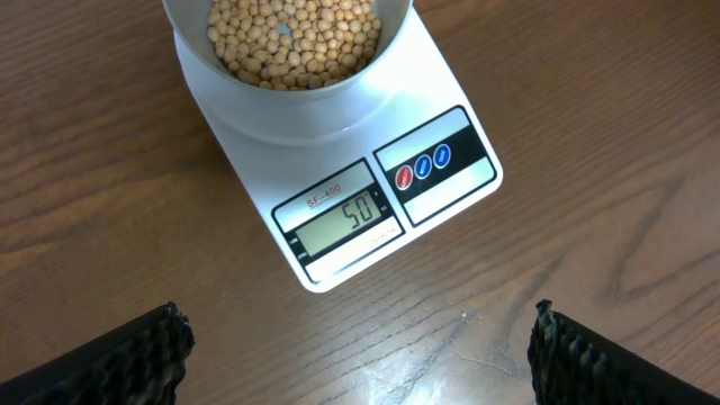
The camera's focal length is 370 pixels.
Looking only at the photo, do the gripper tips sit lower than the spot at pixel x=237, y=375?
No.

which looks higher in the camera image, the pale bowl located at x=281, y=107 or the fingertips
In the camera image, the pale bowl located at x=281, y=107 appears higher than the fingertips.

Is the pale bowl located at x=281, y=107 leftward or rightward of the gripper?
Confirmed: left.

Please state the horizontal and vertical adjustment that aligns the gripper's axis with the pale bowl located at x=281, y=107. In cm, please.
The gripper should go 4.3 centimetres left and 3.2 centimetres up.

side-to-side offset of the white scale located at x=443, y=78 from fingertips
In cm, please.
About 5.3 centimetres right.

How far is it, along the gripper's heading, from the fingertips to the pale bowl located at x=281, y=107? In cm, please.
Something like 12.6 centimetres.

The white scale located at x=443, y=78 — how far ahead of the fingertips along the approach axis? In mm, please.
179 millimetres ahead.

